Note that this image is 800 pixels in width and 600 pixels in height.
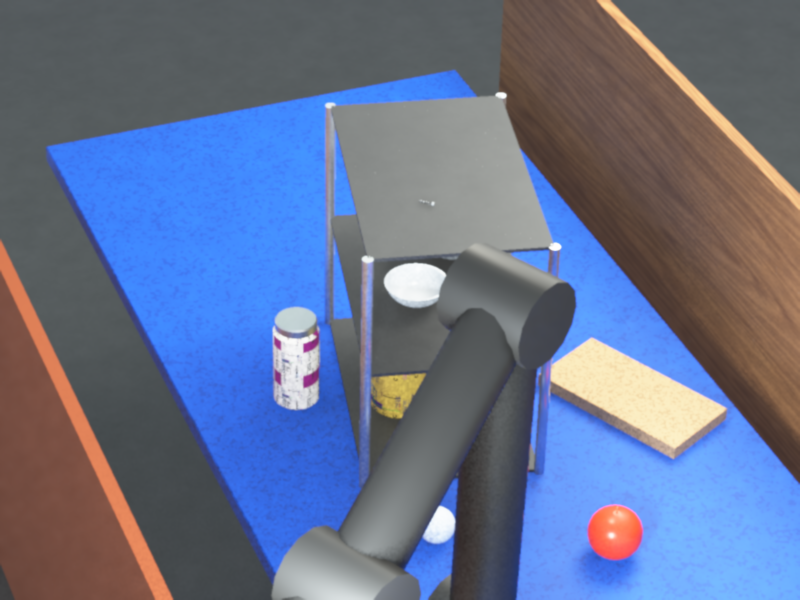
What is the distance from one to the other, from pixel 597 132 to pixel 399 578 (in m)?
1.694

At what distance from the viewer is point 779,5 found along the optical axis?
5874 mm

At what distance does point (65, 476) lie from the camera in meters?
3.397

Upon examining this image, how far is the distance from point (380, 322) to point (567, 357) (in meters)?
0.364

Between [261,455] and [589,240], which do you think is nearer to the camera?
[261,455]

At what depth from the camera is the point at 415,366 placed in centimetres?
325.6

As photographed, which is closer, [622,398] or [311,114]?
[622,398]

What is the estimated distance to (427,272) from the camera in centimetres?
340.1

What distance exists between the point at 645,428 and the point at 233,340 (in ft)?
2.101

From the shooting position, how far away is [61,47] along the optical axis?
221.76 inches

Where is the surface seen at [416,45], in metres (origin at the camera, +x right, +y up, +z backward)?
(0.039, 0.600, -5.676)

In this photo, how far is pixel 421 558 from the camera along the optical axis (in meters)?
3.230

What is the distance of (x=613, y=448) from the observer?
11.252 feet

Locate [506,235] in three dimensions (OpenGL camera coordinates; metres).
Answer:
(0.141, 0.085, -3.180)

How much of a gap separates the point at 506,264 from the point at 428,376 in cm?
15.3

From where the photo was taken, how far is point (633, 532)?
3.200 metres

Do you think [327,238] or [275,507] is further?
[327,238]
